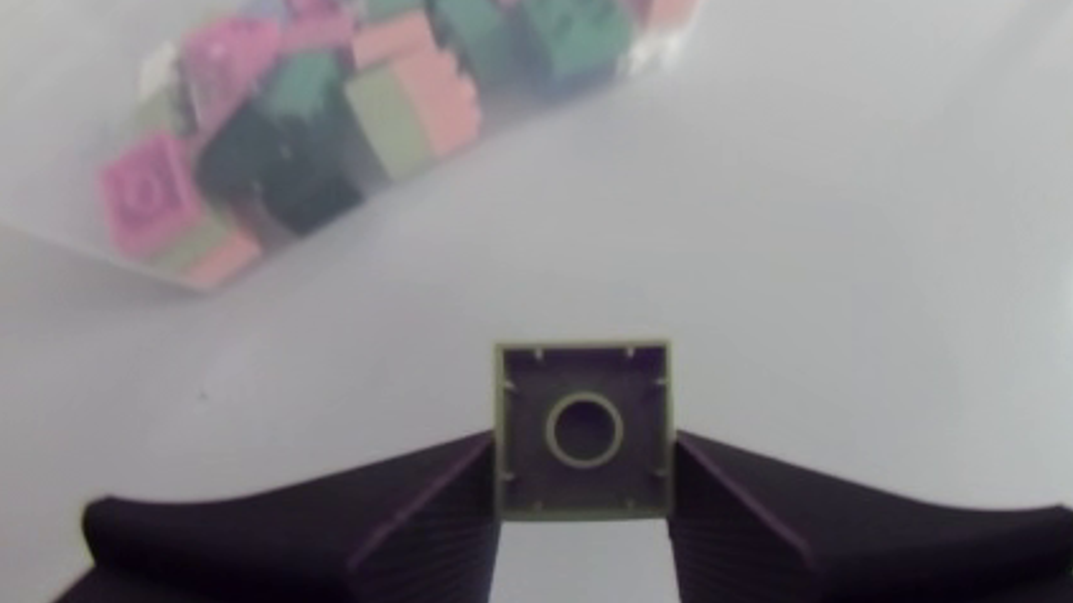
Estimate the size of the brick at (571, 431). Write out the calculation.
Real size ≈ 3.1 cm
Edges: (494, 431), (672, 431)
Size in the image = 672 - 494 = 178 px
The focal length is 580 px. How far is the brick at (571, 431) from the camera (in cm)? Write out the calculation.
Depth = focal length * real size / size in the image = 580 * 3.1 / 178 = 10.1 cm
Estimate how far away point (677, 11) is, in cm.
19.4
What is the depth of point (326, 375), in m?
0.19
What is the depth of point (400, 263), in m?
0.21
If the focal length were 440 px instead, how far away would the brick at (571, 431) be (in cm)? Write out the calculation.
Depth = focal length * real size / size in the image = 440 * 3.1 / 178 = 7.7 cm
